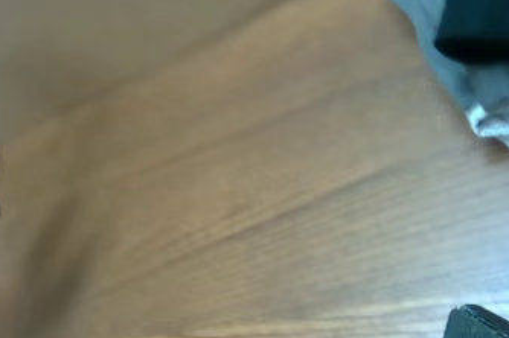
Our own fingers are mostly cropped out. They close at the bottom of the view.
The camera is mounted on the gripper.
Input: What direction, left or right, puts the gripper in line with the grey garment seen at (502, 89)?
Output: It's right for the grey garment seen at (502, 89).
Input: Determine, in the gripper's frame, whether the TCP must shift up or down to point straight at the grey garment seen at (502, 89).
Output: Go down.
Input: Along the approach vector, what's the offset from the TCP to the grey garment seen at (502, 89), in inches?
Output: About 9.6 in along the axis.
